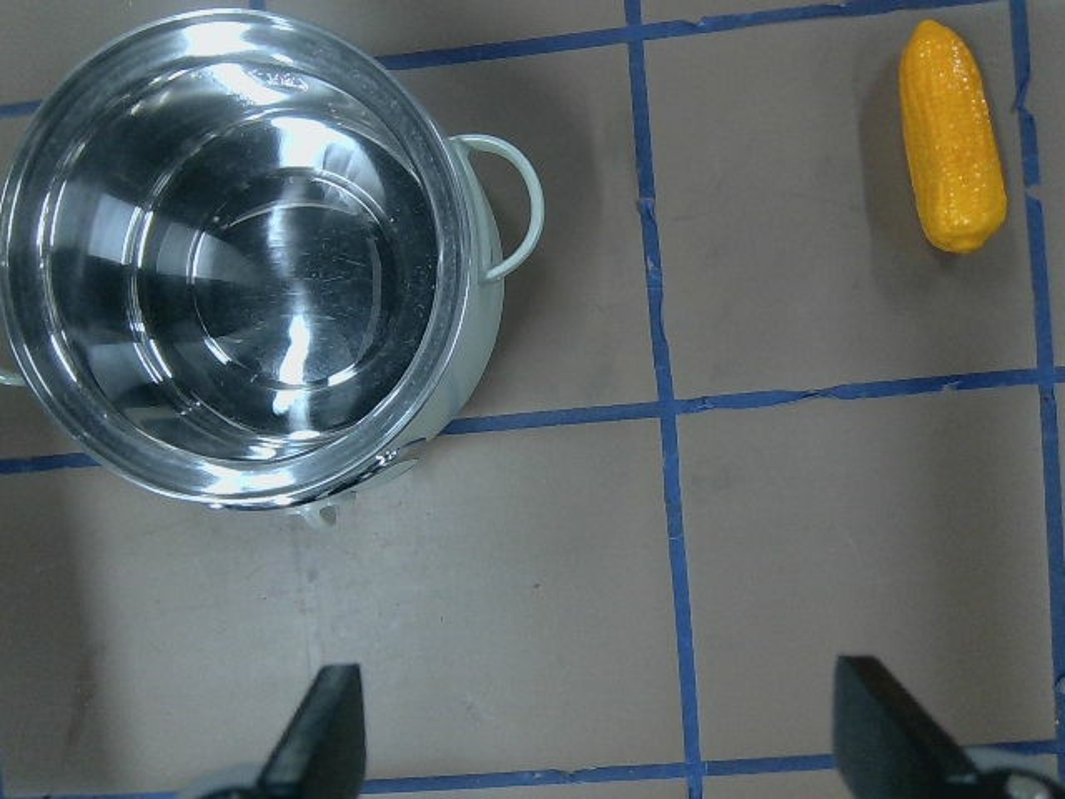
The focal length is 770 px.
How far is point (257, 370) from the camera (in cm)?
47.1
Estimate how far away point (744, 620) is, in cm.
49.9
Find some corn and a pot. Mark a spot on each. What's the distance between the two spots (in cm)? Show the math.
Corn: pixel (952, 153), depth ≈ 44.0 cm
Pot: pixel (253, 267), depth ≈ 47.1 cm
Offset across the image ≈ 41.7 cm
Depth offset = 47.1 - 44.0 = 3.1 cm
Straight-line distance = sqrt(offset across the image^2 + depth offset^2) = sqrt(41.7^2 + 3.1^2) = 41.8 cm
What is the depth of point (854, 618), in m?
0.495
